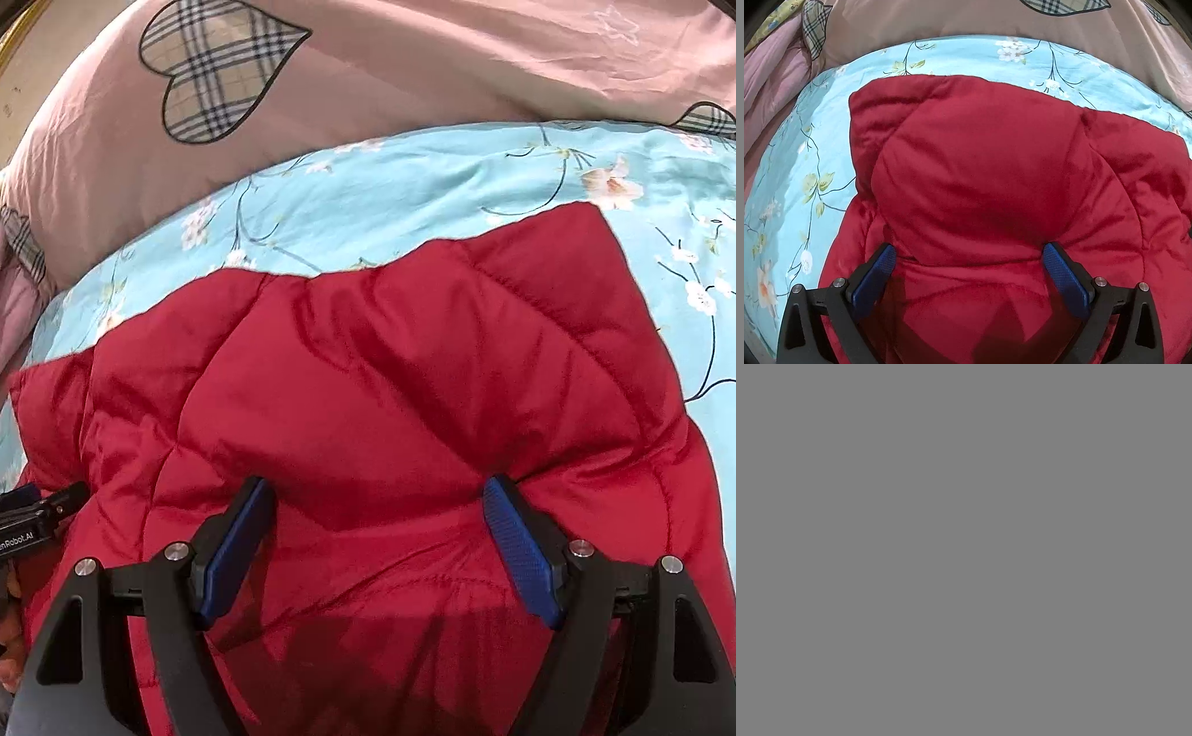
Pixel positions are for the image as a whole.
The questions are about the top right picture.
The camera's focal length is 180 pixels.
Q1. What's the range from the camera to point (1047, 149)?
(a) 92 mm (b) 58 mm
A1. (a) 92 mm

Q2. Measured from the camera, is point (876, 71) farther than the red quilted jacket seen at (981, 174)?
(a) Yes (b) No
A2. (a) Yes

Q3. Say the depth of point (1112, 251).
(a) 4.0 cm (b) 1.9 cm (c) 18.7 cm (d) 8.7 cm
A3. (d) 8.7 cm

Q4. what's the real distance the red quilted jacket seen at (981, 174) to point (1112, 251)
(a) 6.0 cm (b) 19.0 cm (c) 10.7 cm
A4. (c) 10.7 cm

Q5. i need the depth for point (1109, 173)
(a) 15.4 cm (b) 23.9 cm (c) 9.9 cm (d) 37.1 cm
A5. (c) 9.9 cm

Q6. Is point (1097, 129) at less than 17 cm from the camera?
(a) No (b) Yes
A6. (b) Yes

